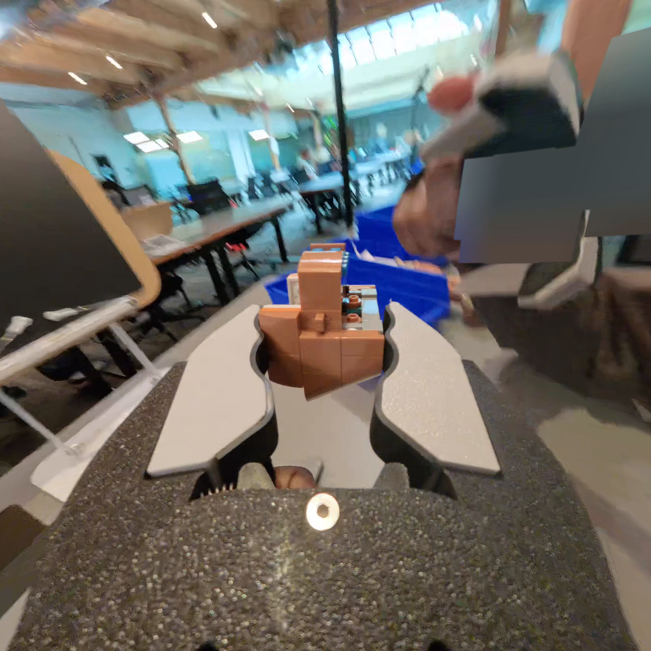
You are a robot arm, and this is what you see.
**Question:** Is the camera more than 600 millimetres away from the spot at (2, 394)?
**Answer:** no

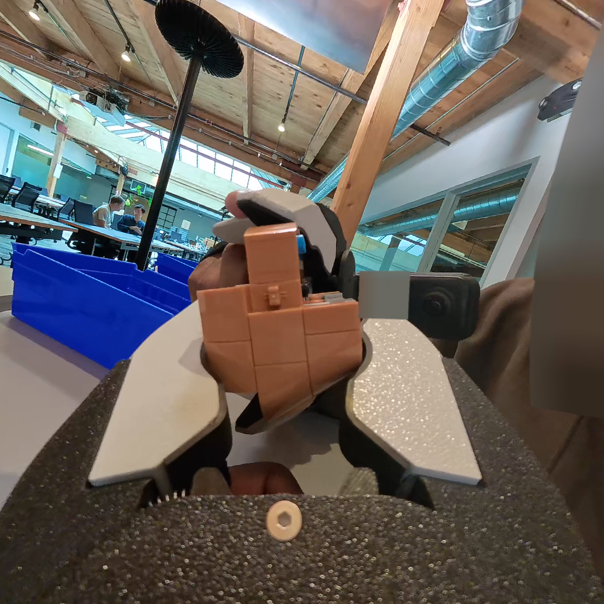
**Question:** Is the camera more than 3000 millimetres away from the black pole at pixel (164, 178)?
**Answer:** no

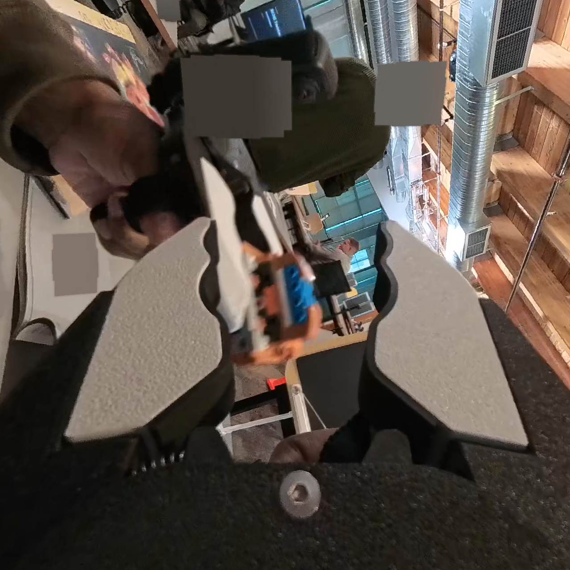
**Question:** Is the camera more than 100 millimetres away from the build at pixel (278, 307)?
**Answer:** yes

